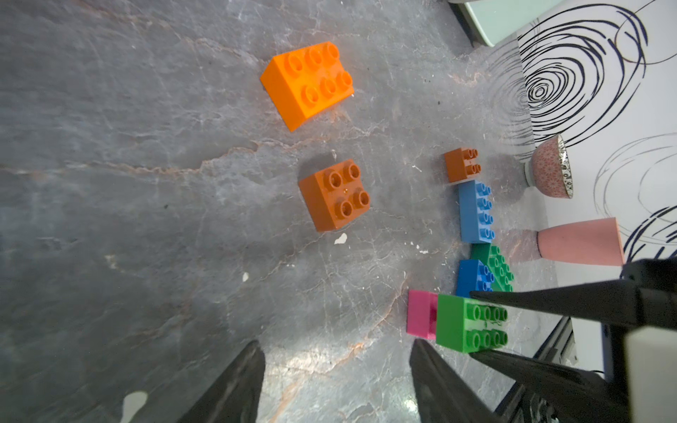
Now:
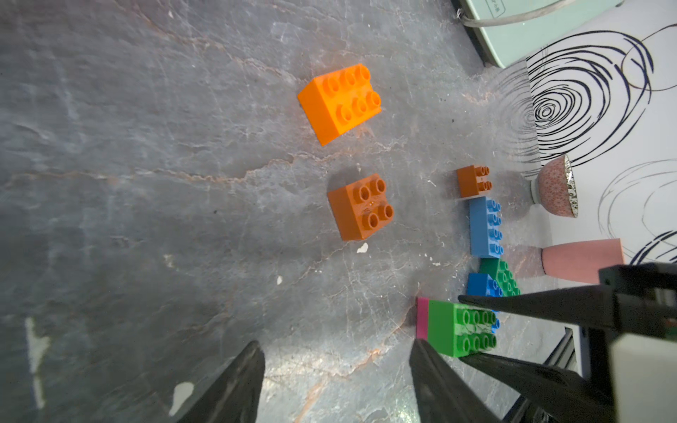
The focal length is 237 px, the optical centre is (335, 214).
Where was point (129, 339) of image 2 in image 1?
[66, 349]
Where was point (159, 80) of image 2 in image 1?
[91, 63]
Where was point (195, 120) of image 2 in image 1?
[138, 106]
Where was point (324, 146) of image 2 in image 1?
[293, 131]
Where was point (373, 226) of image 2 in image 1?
[346, 214]
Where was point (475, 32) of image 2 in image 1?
[460, 9]
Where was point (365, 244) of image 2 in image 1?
[343, 235]
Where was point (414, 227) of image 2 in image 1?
[398, 214]
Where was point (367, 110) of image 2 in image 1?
[337, 90]
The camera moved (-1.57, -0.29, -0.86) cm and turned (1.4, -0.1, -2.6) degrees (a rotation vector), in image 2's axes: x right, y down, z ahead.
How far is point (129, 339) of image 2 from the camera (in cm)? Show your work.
Match in image 1: (66, 349)
Lens distortion: small, but non-square pixels can throw off triangulation
Depth ≈ 8.5 cm
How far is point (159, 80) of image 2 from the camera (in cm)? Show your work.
Match in image 1: (91, 63)
Lens distortion: small, but non-square pixels can throw off triangulation
Depth ≈ 10.0 cm
